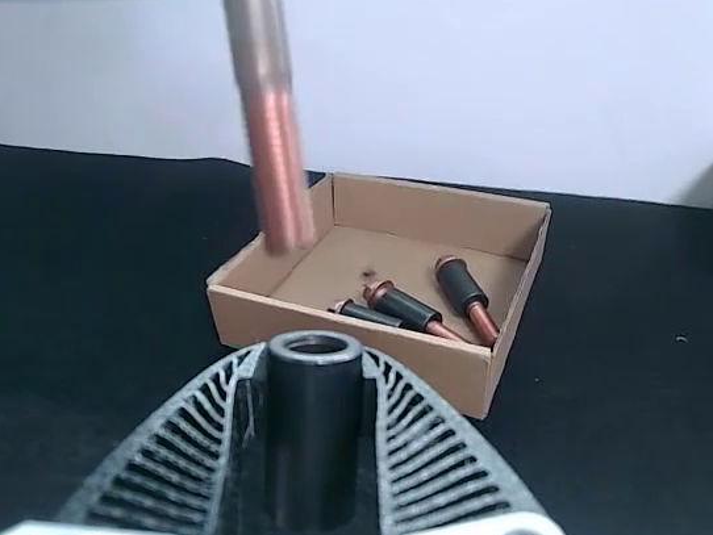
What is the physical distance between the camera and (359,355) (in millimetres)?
122

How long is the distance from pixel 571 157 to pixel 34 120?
1.731ft

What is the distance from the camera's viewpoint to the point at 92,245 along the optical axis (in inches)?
18.15

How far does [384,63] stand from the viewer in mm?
477

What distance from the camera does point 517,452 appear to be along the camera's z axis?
0.909ft

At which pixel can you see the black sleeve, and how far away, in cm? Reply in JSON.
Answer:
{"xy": [312, 447], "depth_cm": 12.0}

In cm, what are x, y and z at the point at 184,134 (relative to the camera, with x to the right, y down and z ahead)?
(-16.5, -12.7, 56.6)

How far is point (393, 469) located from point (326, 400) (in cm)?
2.6

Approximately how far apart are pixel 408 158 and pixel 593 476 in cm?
31.2

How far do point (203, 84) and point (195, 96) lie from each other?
15 millimetres

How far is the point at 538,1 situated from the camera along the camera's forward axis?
42.5 cm

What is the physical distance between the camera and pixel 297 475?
122 mm

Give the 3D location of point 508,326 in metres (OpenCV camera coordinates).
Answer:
(0.077, 0.030, 0.308)

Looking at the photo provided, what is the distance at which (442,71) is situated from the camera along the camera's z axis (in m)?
0.47

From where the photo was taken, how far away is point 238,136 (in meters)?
0.55

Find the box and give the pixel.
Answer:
(347,326)

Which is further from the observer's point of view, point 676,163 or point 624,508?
point 676,163

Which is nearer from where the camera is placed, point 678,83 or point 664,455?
point 664,455
